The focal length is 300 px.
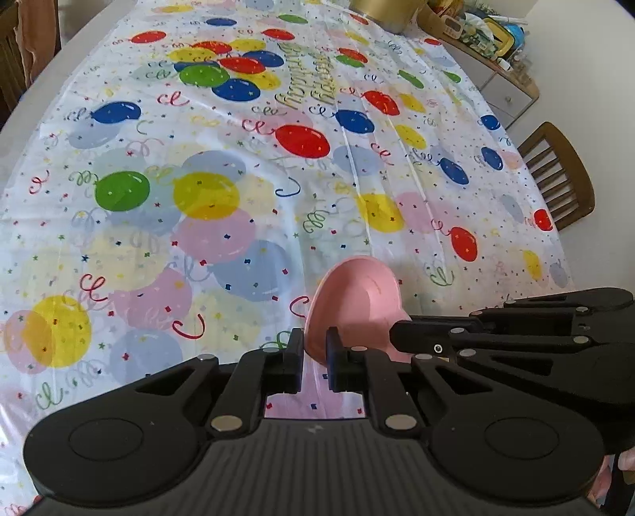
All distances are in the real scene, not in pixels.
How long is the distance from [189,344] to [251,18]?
0.470 meters

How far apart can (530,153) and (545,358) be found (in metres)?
1.272

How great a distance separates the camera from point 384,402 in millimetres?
69

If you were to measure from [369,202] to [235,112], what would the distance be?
14.9 centimetres

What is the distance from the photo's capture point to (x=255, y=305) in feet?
0.603

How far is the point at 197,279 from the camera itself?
0.177m

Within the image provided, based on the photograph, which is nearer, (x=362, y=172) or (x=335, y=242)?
(x=335, y=242)

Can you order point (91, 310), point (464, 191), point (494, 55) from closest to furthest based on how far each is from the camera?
point (91, 310), point (464, 191), point (494, 55)

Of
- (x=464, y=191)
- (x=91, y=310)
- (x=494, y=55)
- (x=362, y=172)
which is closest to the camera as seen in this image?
(x=91, y=310)

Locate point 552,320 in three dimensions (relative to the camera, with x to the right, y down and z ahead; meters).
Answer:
(0.123, 0.029, 0.115)

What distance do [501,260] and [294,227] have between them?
0.786ft

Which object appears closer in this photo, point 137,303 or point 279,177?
point 137,303

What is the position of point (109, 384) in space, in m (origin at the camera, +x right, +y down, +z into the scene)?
(-0.119, 0.070, 0.133)

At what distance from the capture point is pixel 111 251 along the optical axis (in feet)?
0.534

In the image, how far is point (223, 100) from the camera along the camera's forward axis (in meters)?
0.246

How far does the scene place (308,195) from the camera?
0.231 meters

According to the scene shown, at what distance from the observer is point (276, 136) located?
0.246 meters

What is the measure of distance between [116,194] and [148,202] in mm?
28

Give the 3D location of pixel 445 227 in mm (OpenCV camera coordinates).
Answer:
(130, -37, 272)

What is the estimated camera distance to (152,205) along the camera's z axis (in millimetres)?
184

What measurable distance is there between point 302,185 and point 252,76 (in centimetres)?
16.0

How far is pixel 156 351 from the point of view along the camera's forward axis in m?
0.151

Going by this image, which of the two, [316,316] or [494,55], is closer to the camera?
[316,316]
